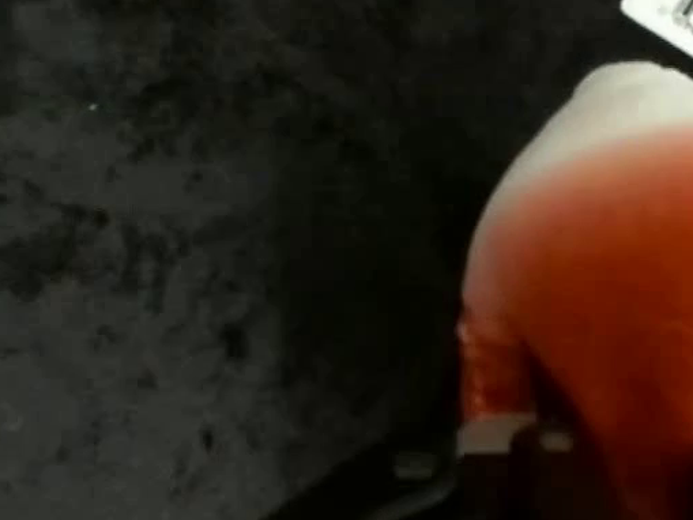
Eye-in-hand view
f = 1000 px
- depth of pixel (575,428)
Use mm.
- about 131 millimetres
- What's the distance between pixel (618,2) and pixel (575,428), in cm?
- about 11.1 centimetres
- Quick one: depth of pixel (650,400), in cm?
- about 12.6 centimetres
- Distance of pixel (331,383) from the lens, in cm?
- about 23.0 centimetres
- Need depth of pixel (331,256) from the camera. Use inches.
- about 8.7 inches
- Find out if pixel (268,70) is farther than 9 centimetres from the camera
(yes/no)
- yes
